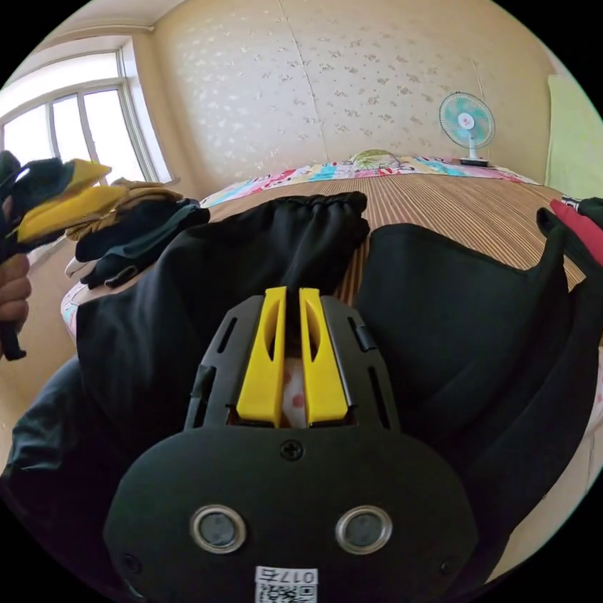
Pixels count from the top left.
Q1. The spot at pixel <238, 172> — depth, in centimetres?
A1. It's about 157.4 centimetres away.

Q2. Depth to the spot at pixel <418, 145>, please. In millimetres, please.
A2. 1001 millimetres.

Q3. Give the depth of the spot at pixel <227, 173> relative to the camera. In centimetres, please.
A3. It's about 160.1 centimetres away.

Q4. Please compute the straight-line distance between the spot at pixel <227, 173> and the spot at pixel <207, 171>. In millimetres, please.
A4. They're about 247 millimetres apart.

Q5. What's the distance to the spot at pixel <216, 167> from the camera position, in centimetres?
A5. 157.4 centimetres, roughly.

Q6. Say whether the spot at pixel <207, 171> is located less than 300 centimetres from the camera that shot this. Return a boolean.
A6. True

